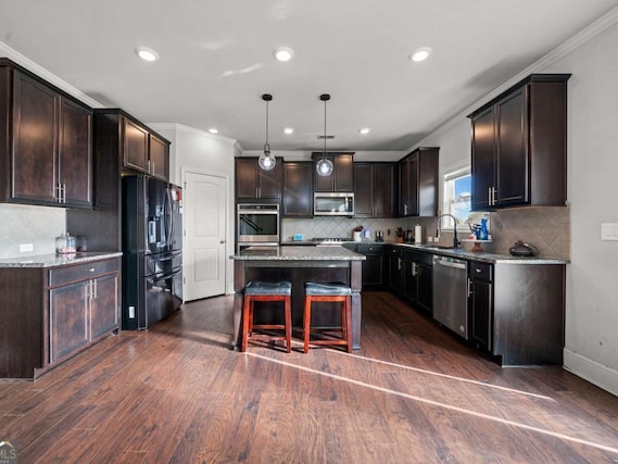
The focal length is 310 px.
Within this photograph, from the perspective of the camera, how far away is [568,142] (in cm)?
259

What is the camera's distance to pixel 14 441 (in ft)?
5.14

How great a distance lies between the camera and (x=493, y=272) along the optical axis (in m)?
2.63

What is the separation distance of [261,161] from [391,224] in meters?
3.62

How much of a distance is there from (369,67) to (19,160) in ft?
9.88

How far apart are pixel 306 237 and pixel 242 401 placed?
428 centimetres

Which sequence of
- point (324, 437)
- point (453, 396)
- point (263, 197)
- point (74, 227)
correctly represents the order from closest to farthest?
point (324, 437) < point (453, 396) < point (74, 227) < point (263, 197)

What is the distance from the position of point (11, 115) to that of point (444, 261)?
4.06m

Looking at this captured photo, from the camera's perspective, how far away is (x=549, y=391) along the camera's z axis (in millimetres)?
2221

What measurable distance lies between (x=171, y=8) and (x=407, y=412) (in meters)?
3.05

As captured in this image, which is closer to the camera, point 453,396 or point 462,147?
point 453,396

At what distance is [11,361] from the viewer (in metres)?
2.17

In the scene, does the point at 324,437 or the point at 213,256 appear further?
the point at 213,256

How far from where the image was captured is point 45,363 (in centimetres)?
221

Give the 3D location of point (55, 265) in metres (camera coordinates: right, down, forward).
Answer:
(-1.92, 0.26, 2.26)

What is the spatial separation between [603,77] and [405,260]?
2943 millimetres

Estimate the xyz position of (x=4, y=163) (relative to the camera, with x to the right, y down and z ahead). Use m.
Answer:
(-2.23, -0.50, 2.17)

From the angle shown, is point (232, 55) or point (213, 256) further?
point (213, 256)

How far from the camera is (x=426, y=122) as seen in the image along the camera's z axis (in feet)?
14.8

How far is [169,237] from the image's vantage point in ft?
12.5

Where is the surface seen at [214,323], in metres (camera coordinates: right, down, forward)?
(-1.12, 1.08, 3.61)

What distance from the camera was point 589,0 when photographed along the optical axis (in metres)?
2.11

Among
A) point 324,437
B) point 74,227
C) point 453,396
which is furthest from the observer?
point 74,227
